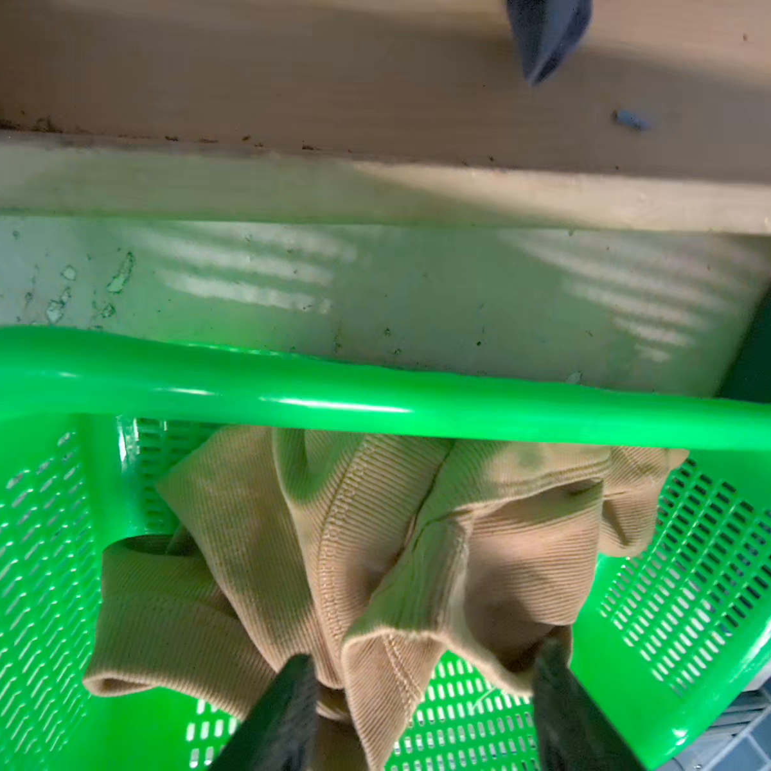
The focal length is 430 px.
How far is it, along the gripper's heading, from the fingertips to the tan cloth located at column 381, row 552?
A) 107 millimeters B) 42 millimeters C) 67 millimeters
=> B)
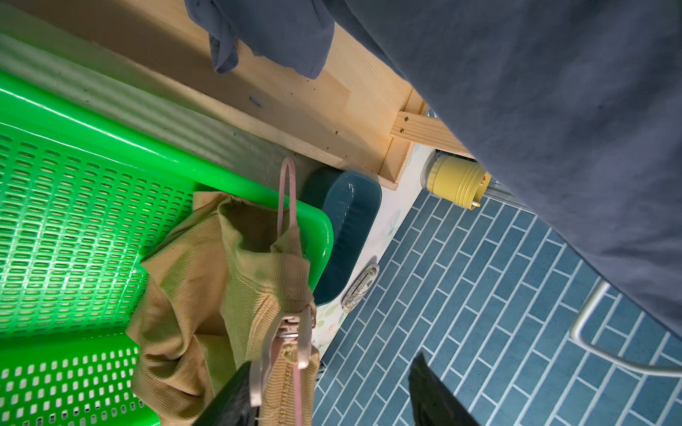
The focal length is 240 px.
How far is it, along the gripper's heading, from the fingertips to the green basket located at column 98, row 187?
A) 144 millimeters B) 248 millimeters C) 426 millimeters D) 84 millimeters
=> A)
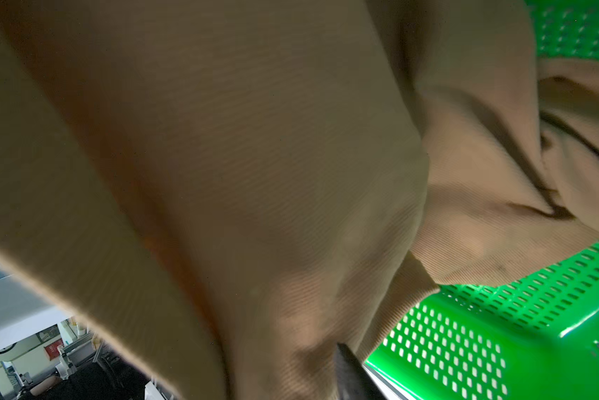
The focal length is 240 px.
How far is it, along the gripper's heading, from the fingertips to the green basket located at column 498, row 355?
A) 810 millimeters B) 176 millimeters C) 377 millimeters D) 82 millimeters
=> D)
